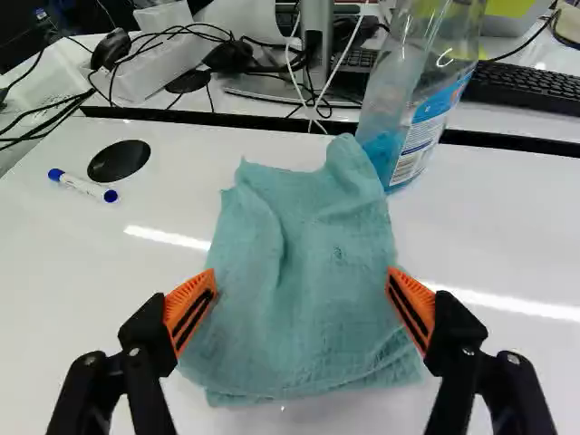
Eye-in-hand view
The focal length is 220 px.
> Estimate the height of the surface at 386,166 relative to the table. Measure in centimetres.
5 cm
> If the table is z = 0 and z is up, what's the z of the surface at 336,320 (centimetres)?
3 cm
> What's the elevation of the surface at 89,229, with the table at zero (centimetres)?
0 cm
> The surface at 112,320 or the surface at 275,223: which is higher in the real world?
The surface at 275,223
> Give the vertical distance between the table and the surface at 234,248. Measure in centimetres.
2 cm
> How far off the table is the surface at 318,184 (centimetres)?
2 cm
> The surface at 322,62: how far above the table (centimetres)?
5 cm
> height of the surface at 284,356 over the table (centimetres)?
3 cm
